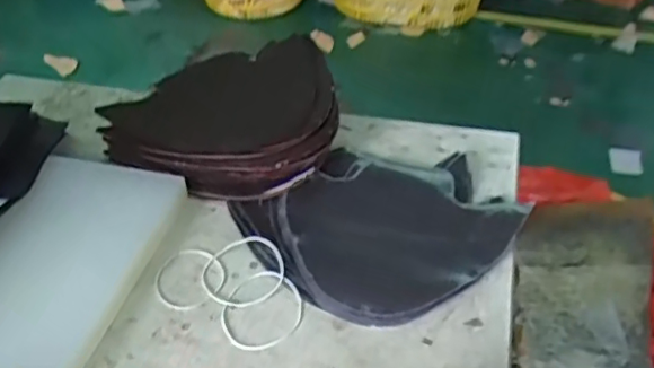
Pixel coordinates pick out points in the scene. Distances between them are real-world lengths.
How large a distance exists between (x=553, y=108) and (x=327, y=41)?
2.498 feet

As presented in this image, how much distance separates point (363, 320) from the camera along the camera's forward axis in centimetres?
46.5

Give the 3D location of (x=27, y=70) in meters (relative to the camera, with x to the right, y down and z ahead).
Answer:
(-1.034, -0.391, 2.318)

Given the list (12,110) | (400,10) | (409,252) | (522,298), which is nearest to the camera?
(409,252)

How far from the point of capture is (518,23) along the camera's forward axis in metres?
2.674

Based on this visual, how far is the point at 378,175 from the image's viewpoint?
581 mm

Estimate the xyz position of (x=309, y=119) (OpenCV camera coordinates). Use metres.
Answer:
(-0.014, -0.053, 0.554)

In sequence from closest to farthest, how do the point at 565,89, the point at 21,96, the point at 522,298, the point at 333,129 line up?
the point at 333,129, the point at 21,96, the point at 522,298, the point at 565,89

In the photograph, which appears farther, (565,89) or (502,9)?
(502,9)

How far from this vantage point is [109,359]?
451mm

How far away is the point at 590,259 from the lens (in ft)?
3.546

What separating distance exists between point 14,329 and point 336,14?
7.732 ft

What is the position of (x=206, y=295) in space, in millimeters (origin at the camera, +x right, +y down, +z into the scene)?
(-88, 81, 489)

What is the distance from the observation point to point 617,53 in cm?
262.5

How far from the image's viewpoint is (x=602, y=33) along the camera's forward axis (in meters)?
2.652

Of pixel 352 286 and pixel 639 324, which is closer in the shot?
pixel 352 286

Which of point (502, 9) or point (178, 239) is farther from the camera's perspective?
point (502, 9)

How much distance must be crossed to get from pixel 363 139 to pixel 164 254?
22.1 centimetres

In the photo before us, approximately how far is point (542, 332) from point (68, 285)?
697mm

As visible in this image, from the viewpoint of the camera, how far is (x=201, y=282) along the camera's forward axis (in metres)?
0.500

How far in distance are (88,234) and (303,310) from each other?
0.570 feet

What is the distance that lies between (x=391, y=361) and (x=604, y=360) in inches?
21.35

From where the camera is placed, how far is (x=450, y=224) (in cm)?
53.2
